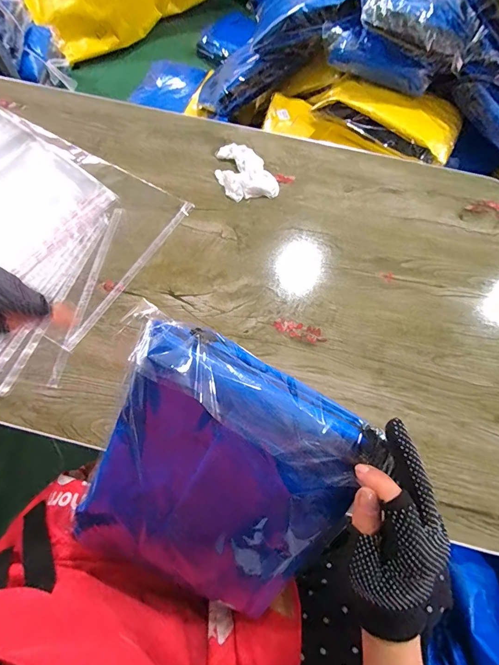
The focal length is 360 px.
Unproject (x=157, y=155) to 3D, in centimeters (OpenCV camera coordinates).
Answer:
(-16.1, -31.1, 63.5)

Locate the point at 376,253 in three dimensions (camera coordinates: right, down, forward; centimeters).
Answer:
(20.0, -12.5, 57.1)

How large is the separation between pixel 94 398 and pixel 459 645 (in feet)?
2.087

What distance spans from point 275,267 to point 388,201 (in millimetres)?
239

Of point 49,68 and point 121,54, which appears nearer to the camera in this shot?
point 49,68

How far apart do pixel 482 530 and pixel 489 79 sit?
3.189ft

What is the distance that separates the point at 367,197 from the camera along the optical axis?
614 mm

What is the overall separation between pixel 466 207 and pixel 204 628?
0.731 m

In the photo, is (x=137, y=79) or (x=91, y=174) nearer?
(x=91, y=174)

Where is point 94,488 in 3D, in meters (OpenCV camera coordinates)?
(-0.158, 0.159, 0.365)

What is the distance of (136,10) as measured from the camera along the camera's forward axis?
54.73 inches

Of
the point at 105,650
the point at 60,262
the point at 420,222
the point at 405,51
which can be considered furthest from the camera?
the point at 405,51

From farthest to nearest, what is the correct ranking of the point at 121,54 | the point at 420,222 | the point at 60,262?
the point at 121,54
the point at 420,222
the point at 60,262

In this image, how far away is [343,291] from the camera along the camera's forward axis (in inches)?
21.24

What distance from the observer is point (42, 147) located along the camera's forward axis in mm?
629

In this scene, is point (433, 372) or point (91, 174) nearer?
point (433, 372)

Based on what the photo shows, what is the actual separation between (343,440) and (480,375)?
0.330m

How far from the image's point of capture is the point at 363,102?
2.843 feet

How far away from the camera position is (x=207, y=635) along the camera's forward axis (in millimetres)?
411

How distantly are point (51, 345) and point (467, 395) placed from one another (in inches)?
22.33

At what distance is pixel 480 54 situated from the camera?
2.673ft

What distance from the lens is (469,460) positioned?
0.454 meters

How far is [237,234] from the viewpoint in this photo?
1.884 ft
